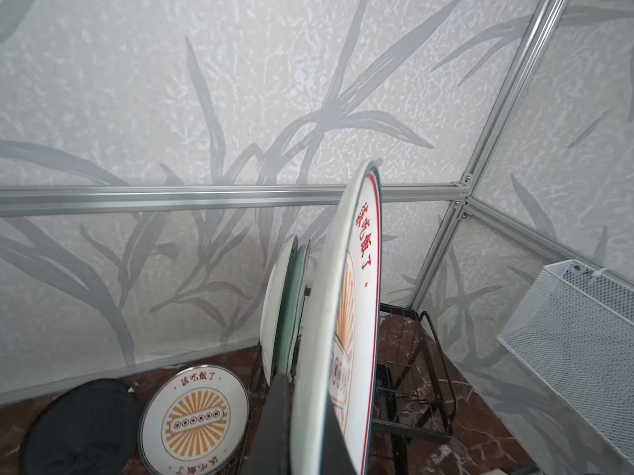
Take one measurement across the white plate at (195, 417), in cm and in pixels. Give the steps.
Actual span ≈ 19.1 cm
Opposite edges: (141, 424), (247, 420)
Apparent span = √((247 − 141)² + (424 − 420)²) = 106 px
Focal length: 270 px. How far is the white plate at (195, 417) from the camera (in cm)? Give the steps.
Depth = focal length × actual span / apparent span = 270 × 19.1 / 106 = 48.7 cm
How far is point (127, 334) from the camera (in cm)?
57.4
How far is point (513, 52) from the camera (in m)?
0.557
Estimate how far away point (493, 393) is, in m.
0.685
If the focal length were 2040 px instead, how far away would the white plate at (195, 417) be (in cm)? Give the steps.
Depth = focal length × actual span / apparent span = 2040 × 19.1 / 106 = 367.6 cm
